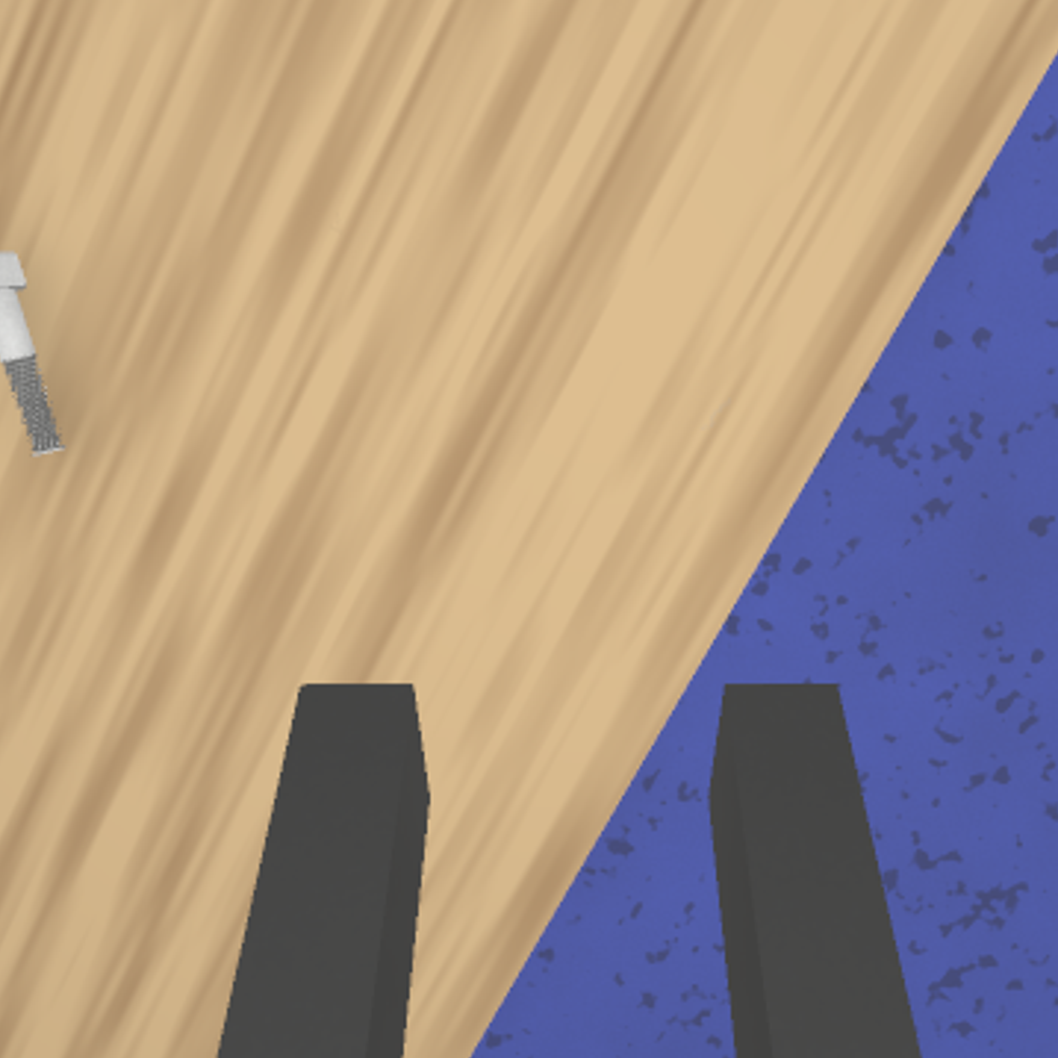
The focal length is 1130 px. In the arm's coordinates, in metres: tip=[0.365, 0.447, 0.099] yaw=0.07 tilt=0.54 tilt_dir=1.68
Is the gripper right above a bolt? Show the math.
Bolt: at (13, 337)
Going straight down, the gripper lands at: (581, 553)
Error right in the image ≈ -0.097 m
Error up in the image ≈ 0.039 m
Image right, in the arm's axes = (cos(yaw), sin(yaw)) = (cos(0.07), sin(0.07)) = (0.998, 0.070)
Image up, in the arm's axes = (-sin(yaw), cos(yaw)) = (-0.070, 0.998)
Move = error right × image right + error up × image up = -0.097 × (0.998, 0.070) + 0.039 × (-0.070, 0.998) = (-0.100, 0.032) m
New position = tip + move = (0.365, 0.447) + (-0.100, 0.032) = (0.265, 0.479) m
Distance to move = √((-0.100)² + 0.032²) = 0.105 m
Lined up (within 0.02 m)? 0.105 ≥ 0.02, so no
